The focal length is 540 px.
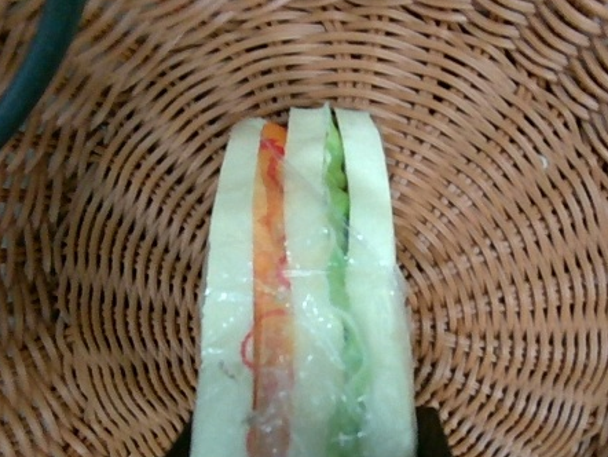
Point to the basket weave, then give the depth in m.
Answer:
(577, 267), 0.181 m

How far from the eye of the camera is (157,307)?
0.21m

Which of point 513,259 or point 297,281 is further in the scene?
point 513,259

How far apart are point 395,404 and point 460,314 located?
2.77 inches

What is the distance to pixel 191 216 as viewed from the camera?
20.1 centimetres

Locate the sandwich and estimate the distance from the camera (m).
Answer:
[300, 321], 0.135 m

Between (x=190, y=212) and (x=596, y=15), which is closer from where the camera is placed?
(x=596, y=15)

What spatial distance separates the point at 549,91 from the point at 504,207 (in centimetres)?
4.2

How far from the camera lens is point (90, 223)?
0.21 m

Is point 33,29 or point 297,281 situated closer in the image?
point 297,281

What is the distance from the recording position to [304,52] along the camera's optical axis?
0.19m

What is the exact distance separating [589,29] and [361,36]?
7.1cm

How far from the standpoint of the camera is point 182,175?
0.20m

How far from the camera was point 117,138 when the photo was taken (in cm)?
19.8

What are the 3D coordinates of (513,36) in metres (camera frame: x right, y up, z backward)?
(0.068, 0.062, -0.169)

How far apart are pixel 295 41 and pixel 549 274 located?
12.1 centimetres

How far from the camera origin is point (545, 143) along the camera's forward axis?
17.9cm

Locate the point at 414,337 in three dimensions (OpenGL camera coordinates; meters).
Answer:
(0.042, -0.041, -0.195)

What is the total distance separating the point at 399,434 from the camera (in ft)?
0.42
